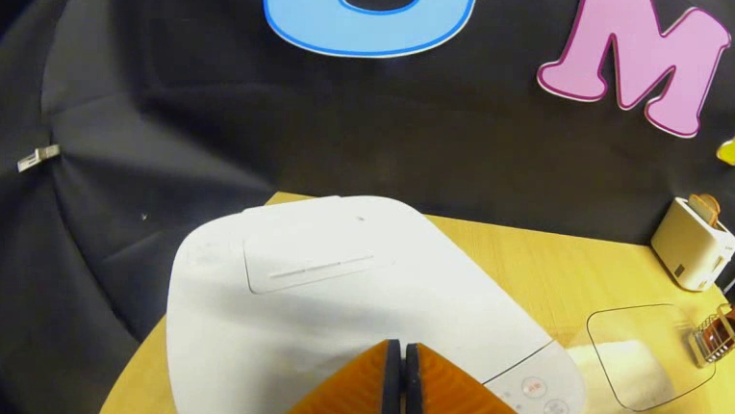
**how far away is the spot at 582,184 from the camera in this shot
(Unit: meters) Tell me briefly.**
Along the camera's viewing axis, the spot at 582,184 is 0.482 meters out.

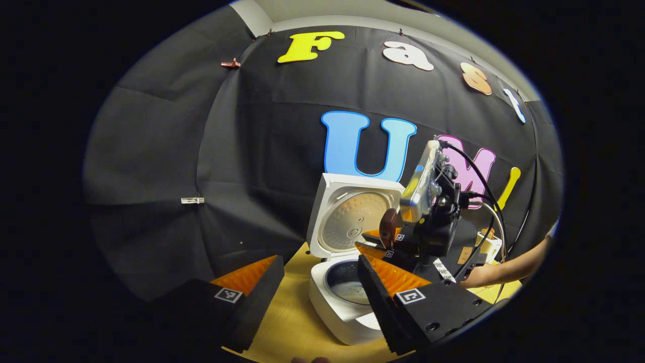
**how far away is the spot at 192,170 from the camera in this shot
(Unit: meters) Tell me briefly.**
Along the camera's viewing axis, the spot at 192,170 is 0.475 meters out.

